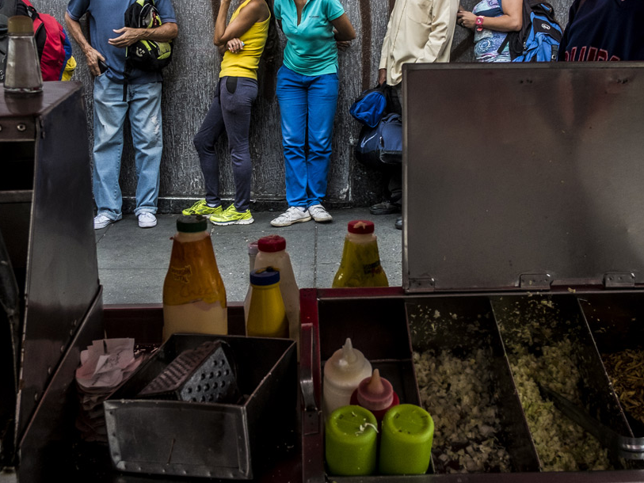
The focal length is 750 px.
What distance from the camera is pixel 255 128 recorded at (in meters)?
5.62

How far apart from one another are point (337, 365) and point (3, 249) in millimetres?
564

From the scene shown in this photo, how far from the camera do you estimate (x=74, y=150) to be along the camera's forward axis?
4.51ft

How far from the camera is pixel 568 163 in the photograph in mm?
1484

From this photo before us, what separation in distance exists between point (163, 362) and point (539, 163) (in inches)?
32.1

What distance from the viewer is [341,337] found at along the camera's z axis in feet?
5.09

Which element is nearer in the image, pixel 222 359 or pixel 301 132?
pixel 222 359

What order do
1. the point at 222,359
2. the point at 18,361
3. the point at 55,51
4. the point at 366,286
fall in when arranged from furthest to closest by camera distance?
the point at 55,51 > the point at 366,286 > the point at 222,359 > the point at 18,361

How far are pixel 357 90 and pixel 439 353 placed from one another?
424 cm

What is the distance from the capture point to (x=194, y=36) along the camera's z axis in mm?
5450

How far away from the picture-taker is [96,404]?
1340 millimetres

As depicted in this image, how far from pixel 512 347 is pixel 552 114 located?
471 mm

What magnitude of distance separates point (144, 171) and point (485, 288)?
171 inches

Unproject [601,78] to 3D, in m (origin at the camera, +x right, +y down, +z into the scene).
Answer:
(0.55, -0.32, 1.45)

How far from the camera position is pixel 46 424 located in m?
1.21

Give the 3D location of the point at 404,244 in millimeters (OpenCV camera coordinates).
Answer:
(162, 4, 1486)

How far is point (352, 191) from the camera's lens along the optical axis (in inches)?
226

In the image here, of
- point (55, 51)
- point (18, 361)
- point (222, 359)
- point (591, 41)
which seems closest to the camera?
point (18, 361)

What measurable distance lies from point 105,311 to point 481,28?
401cm

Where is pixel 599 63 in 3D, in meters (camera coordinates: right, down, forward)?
(0.54, -0.35, 1.45)

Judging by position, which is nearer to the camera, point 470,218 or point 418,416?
point 418,416

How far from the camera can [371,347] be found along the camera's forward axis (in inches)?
61.8
